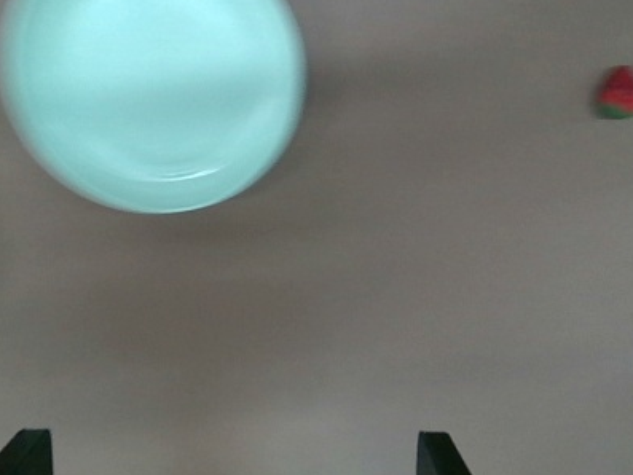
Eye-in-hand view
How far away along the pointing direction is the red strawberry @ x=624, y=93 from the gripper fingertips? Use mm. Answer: Approx. 314 mm.
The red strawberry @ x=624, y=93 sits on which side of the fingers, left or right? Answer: right
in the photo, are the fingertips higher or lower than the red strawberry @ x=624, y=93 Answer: The fingertips are lower in the photo.
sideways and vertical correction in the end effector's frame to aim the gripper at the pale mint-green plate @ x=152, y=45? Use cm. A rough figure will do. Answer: You'd move 8 cm left and 15 cm up.
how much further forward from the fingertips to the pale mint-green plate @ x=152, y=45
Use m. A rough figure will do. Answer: That'd be 0.28 m.
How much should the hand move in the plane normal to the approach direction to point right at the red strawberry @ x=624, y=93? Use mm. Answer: Move 274 mm right and 125 mm up.
